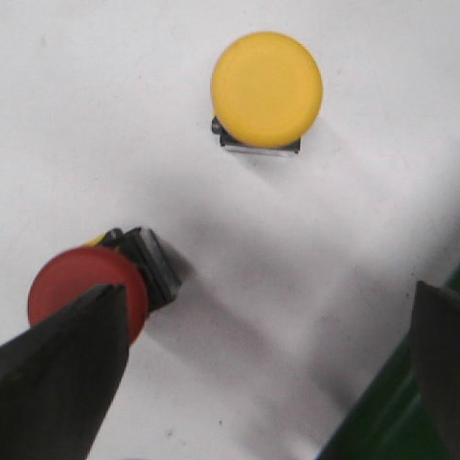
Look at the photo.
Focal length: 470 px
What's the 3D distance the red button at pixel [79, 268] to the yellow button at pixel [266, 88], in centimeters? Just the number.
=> 8.7
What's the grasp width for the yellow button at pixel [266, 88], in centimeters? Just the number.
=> 3.8
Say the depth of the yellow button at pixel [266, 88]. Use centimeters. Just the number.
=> 16.0
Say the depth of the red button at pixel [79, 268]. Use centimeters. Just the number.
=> 15.7
